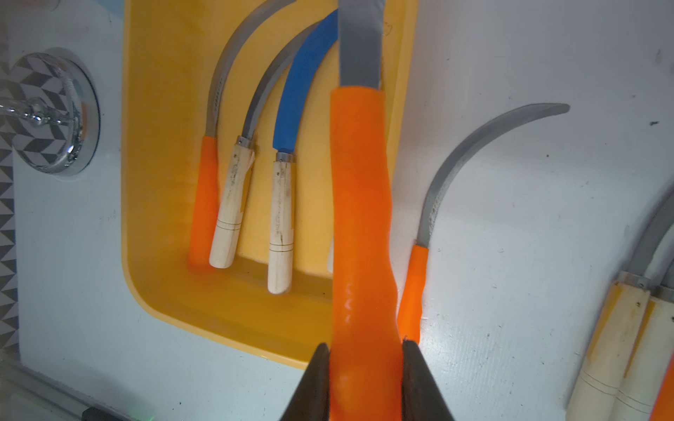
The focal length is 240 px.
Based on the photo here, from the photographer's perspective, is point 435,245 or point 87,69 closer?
point 435,245

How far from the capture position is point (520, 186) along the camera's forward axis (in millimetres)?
203

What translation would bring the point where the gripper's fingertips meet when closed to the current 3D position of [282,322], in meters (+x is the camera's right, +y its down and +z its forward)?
(-0.063, 0.047, 0.136)

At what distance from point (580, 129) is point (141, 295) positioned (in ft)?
1.353

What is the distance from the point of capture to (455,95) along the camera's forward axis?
209 millimetres

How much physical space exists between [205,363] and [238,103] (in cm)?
29.9

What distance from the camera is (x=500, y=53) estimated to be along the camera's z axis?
19.9 cm

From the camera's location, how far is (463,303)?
0.729 ft

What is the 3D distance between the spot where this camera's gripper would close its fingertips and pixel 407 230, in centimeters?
14.9

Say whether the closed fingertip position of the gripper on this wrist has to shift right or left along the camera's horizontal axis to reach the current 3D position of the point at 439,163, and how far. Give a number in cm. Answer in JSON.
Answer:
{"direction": "right", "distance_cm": 8.3}

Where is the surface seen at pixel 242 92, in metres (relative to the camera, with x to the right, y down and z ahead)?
(-0.104, -0.119, 0.246)

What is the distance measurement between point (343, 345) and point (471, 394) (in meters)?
0.244

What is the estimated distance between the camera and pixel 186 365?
1.011 feet

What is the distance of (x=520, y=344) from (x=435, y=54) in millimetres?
255

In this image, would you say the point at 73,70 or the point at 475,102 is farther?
the point at 73,70

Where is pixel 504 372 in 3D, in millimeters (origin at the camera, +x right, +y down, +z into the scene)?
(151, 137, 219)

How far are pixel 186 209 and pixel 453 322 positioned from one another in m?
0.308

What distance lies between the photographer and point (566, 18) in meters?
0.187

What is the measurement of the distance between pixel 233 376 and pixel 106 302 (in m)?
0.217

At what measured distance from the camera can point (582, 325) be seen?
7.91 inches

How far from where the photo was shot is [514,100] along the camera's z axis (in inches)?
7.83

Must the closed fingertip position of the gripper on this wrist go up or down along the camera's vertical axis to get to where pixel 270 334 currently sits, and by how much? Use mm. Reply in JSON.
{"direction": "down", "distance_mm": 53}

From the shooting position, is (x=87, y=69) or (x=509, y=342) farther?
(x=87, y=69)

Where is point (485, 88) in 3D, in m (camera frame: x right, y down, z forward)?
(0.123, -0.101, 0.203)

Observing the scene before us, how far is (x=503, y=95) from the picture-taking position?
0.200m
